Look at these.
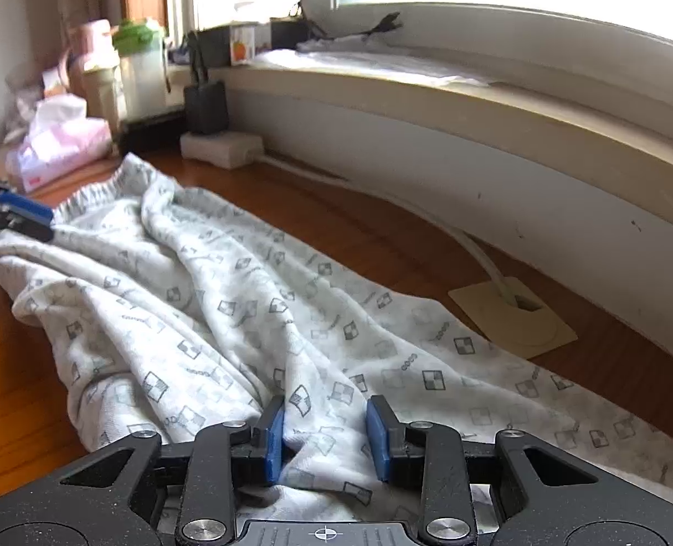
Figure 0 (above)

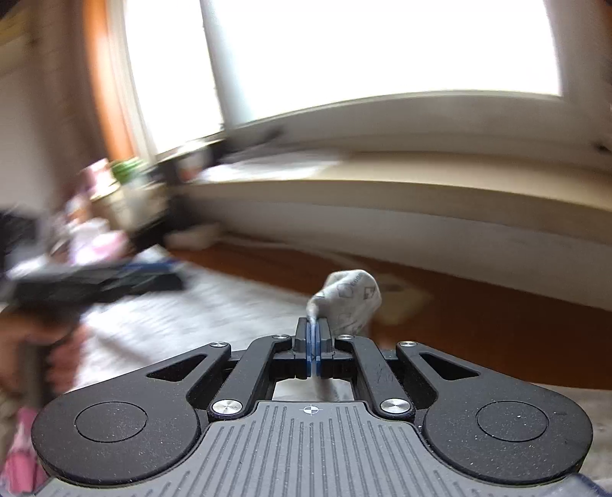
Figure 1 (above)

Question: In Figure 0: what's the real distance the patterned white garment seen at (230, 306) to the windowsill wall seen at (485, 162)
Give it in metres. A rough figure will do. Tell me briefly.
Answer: Estimated: 0.20 m.

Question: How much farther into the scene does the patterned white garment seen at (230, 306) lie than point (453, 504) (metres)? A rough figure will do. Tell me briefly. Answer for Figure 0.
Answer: That's about 0.11 m.

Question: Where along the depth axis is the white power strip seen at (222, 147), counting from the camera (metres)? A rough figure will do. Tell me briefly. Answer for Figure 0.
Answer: 0.43 m or so.

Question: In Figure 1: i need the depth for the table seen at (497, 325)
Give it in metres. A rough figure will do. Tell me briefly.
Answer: About 0.19 m.

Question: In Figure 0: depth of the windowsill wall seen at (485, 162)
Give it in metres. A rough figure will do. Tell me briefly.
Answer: 0.27 m, roughly.

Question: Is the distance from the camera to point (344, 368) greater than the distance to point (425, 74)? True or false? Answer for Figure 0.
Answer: false

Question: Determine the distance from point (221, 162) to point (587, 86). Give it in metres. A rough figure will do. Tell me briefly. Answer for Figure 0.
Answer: approx 0.37 m

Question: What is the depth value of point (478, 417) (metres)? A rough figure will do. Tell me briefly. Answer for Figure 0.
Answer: Maybe 0.13 m.

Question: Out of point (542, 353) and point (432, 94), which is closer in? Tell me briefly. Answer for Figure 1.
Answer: Point (542, 353) is nearer.

